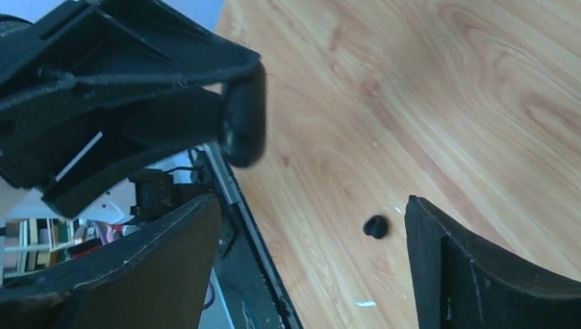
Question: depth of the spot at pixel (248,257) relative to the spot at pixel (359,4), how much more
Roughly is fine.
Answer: 18 cm

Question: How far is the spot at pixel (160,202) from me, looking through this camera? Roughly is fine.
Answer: 63 cm

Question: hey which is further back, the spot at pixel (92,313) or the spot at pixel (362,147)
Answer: The spot at pixel (362,147)

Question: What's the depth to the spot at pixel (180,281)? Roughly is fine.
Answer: 11 cm

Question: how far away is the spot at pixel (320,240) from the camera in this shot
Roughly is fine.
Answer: 48 cm

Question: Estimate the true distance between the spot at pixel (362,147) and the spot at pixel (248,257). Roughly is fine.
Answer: 28 cm

